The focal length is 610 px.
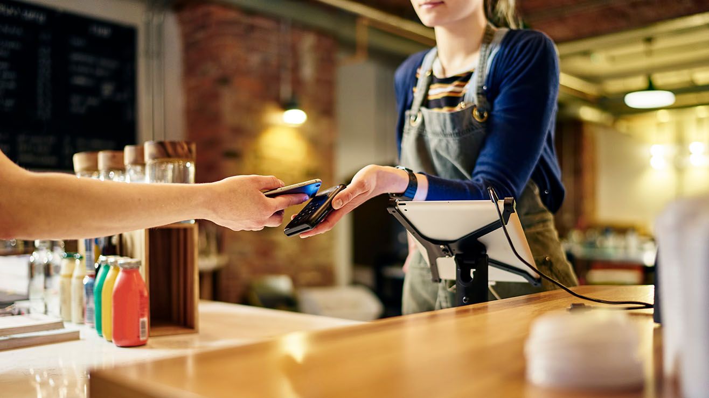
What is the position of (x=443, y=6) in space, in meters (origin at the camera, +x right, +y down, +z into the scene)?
(0.21, -0.46, 1.46)

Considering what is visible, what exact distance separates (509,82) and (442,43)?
0.27m

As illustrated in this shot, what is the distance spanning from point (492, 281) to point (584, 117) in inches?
321

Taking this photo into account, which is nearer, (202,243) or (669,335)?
(669,335)

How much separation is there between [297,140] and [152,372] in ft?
15.3

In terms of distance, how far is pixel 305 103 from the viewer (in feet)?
17.2

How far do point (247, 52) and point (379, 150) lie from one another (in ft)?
7.04

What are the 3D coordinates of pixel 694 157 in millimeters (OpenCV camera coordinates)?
(5454, -670, 9797)

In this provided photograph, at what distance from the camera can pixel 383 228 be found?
6.33 meters

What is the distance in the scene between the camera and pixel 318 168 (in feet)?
17.3

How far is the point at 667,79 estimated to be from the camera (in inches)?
335

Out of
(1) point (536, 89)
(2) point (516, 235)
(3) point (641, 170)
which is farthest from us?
(3) point (641, 170)

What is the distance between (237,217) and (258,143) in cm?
375

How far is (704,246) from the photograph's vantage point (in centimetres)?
46

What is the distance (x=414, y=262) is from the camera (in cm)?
159

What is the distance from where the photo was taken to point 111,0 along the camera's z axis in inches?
180

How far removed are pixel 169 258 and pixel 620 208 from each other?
386 inches

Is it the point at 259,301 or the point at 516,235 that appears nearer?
the point at 516,235

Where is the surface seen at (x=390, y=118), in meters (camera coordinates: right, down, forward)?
(0.39, -0.89, 6.70)

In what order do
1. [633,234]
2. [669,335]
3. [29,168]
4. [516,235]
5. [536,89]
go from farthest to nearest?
[633,234]
[29,168]
[536,89]
[516,235]
[669,335]

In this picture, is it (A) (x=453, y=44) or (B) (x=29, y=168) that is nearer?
(A) (x=453, y=44)

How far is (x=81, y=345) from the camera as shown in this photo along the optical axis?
1.41 meters

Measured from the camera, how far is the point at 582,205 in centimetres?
954
